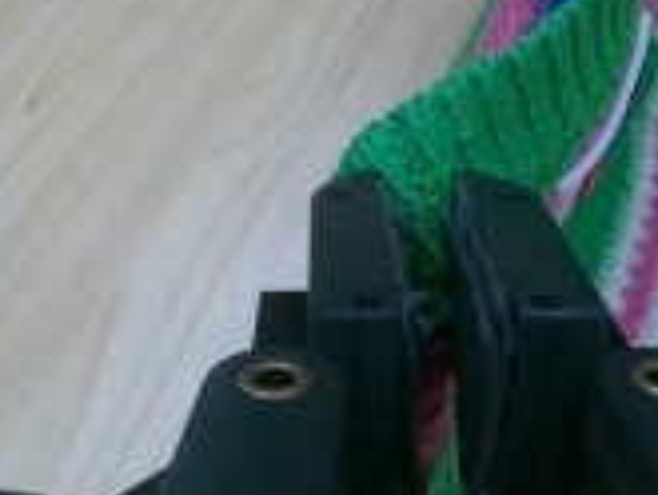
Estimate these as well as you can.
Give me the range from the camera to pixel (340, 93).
Estimated at 242mm.

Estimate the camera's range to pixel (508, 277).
Roughly 80mm from the viewpoint.

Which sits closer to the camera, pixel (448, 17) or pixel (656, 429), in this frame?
Closer: pixel (656, 429)

